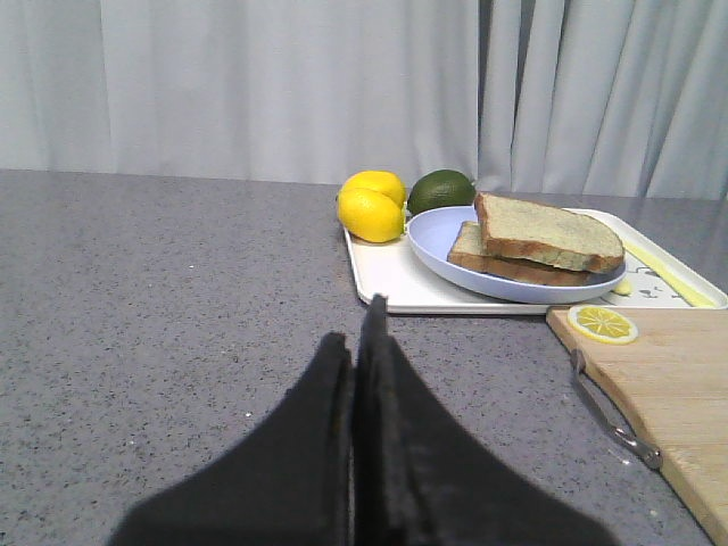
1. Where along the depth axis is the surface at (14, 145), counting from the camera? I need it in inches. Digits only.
29
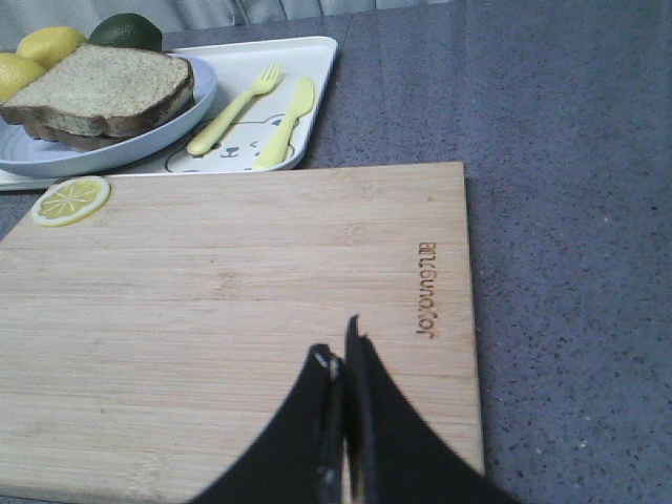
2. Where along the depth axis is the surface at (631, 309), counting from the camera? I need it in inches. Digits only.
11
